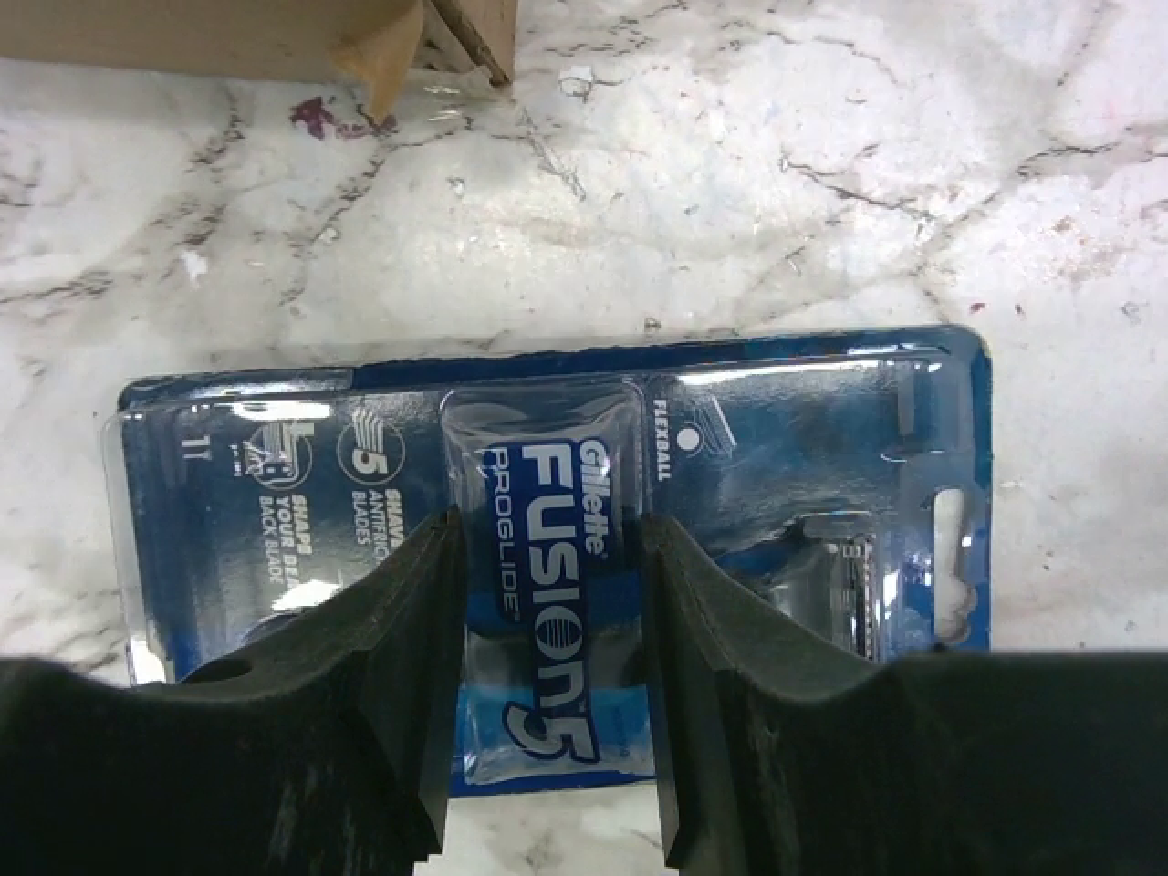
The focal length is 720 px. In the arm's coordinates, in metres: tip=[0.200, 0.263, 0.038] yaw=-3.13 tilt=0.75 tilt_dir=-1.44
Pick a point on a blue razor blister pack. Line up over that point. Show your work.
Blue razor blister pack: at (805, 455)
Going straight down, the gripper lands at: (561, 537)
Offset right in the image ≈ 0.052 m
Offset up in the image ≈ 0.014 m
Image right, in the arm's axes = (cos(yaw), sin(yaw)) = (cos(-3.13), sin(-3.13)) = (-1.000, -0.012)
Image up, in the arm's axes = (-sin(yaw), cos(yaw)) = (0.012, -1.000)
Move = offset right * image right + offset up * image up = 0.052 * (-1.000, -0.012) + 0.014 * (0.012, -1.000) = (-0.052, -0.015) m
Target = tip + move = (0.200, 0.263) + (-0.052, -0.015) = (0.148, 0.248) m
Length of the move = sqrt((-0.052)^2 + (-0.015)^2) = 0.054 m
Lined up to begin with (within 0.02 m)? 0.054 >= 0.02, so no
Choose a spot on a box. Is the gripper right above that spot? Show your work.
Box: at (298, 41)
Going straight down, the gripper lands at: (561, 537)
Offset right in the image ≈ -0.046 m
Offset up in the image ≈ 0.099 m
Image right, in the arm's axes = (cos(yaw), sin(yaw)) = (cos(-3.13), sin(-3.13)) = (-1.000, -0.012)
Image up, in the arm's axes = (-sin(yaw), cos(yaw)) = (0.012, -1.000)
Move = offset right * image right + offset up * image up = -0.046 * (-1.000, -0.012) + 0.099 * (0.012, -1.000) = (0.047, -0.098) m
Target = tip + move = (0.200, 0.263) + (0.047, -0.098) = (0.247, 0.165) m
Length of the move = sqrt(0.047^2 + (-0.098)^2) = 0.109 m
Lined up (within 0.02 m)? 0.109 >= 0.02, so no
